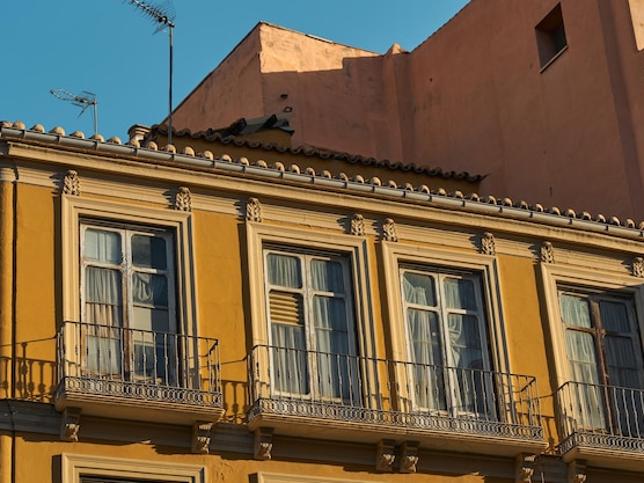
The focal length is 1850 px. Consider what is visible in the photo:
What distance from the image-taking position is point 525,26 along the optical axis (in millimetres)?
30681

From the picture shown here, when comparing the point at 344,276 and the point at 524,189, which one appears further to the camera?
the point at 524,189

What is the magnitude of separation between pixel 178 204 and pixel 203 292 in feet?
3.83

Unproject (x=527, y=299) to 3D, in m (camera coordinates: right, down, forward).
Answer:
(2.67, 0.75, 23.98)

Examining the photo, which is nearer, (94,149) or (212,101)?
(94,149)

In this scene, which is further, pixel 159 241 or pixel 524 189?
pixel 524 189

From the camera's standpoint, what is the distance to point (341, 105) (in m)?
33.2

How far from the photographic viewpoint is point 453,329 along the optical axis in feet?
76.5

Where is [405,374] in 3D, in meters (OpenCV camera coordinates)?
(1.02, 1.62, 22.51)

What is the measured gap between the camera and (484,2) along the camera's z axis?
32026 millimetres

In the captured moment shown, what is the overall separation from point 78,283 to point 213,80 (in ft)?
43.5

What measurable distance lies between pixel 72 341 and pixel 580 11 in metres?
12.0

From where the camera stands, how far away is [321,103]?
108 ft

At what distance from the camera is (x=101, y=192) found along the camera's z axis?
2188 centimetres

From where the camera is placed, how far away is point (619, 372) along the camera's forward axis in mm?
24211

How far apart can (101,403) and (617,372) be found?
7.50 meters

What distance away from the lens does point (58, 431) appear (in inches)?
794

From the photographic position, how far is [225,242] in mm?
22440

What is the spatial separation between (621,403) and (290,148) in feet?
20.2

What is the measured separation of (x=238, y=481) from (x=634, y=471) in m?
5.30

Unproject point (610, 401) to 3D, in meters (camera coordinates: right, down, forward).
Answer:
(3.71, 2.05, 23.73)
